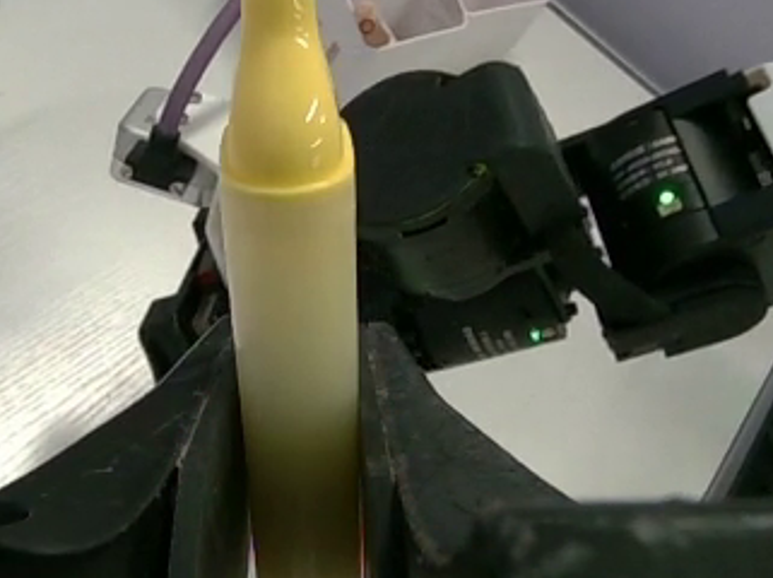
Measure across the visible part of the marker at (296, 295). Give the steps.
Real size ≈ 1.4 cm
Opposite edges: (231, 297), (354, 295)
Apparent size = √((354 - 231)² + (297 - 295)²) = 123 px
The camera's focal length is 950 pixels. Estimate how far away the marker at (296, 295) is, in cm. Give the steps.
Depth = focal length · real size / apparent size = 950 · 1.4 / 123 = 10.8 cm
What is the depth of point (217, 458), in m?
0.09
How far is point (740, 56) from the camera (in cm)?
79.3
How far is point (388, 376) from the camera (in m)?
0.12
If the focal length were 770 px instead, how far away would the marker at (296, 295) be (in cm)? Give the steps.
Depth = focal length · real size / apparent size = 770 · 1.4 / 123 = 8.8 cm
